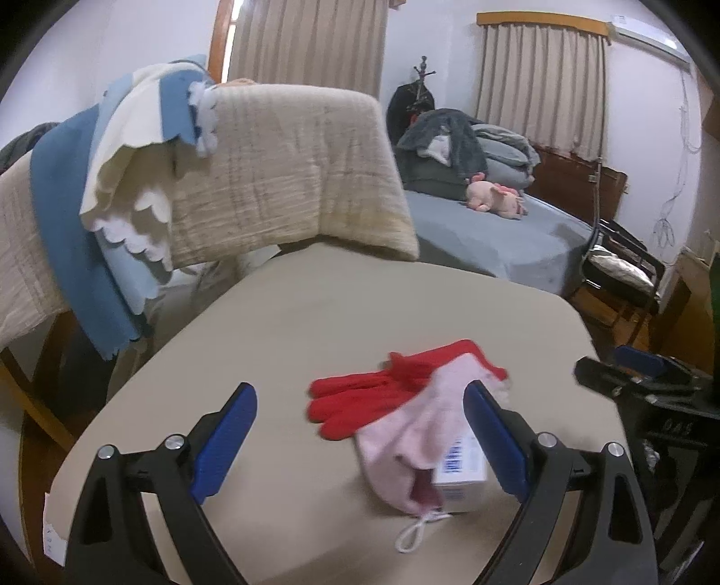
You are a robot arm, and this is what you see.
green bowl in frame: no
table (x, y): column 314, row 315
